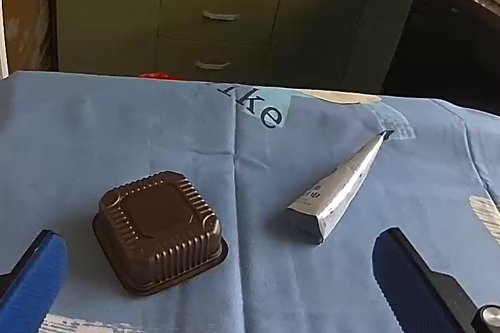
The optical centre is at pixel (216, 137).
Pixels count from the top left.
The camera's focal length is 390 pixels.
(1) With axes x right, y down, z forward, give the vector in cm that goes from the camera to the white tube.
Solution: (8.4, 4.3, 26.2)
